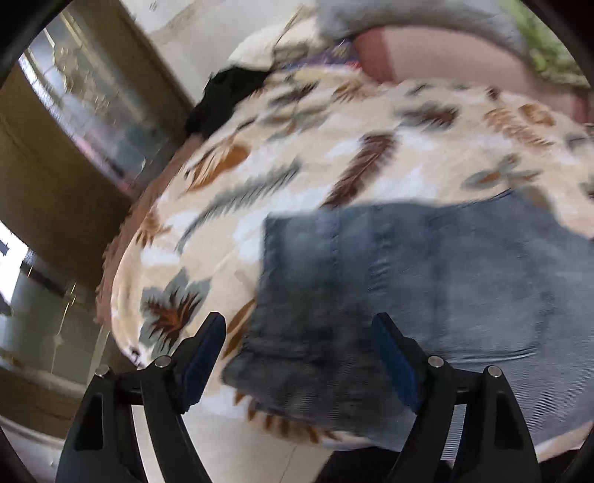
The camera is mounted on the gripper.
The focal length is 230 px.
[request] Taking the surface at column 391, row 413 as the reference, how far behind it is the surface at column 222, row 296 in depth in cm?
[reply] 13
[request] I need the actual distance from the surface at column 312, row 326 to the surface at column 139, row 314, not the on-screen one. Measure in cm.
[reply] 28
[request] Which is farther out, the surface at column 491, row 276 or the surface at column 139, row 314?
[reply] surface at column 139, row 314
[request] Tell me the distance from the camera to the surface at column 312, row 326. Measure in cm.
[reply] 16
